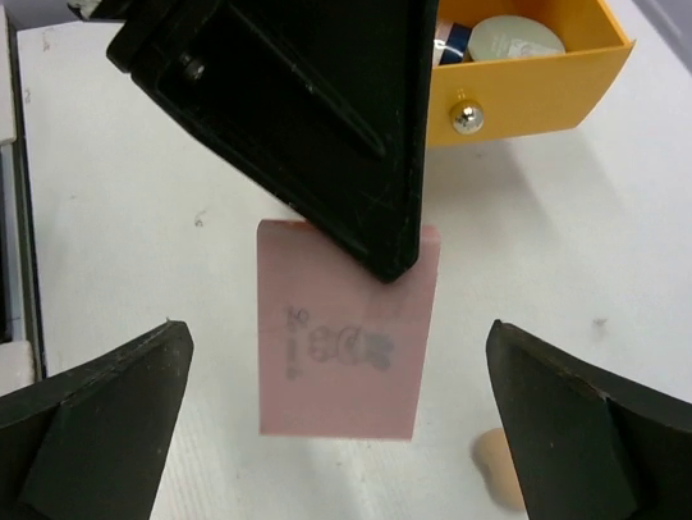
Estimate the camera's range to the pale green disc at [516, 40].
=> 0.385m
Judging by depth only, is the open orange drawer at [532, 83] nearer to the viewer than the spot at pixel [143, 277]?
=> yes
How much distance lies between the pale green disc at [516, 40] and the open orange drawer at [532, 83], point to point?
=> 0.072m
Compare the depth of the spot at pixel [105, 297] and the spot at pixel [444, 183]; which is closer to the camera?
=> the spot at pixel [105, 297]
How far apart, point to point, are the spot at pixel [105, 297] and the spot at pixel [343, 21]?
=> 0.366m
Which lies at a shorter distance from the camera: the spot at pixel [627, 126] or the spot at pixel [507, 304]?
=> the spot at pixel [507, 304]
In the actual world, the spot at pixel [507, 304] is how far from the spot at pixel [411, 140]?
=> 0.336m
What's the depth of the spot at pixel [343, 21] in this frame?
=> 0.109m
